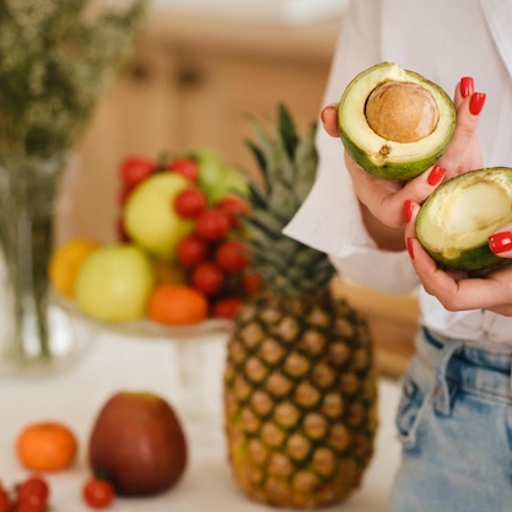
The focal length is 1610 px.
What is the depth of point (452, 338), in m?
1.150
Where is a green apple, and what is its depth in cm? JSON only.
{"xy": [157, 215], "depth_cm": 142.3}
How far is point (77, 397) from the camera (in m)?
1.506
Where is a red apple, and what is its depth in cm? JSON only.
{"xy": [138, 443], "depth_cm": 127.0}
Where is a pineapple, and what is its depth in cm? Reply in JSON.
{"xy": [295, 352], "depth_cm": 123.9}
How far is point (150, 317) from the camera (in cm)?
138.2
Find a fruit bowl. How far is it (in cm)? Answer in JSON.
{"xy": [150, 325], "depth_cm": 137.5}
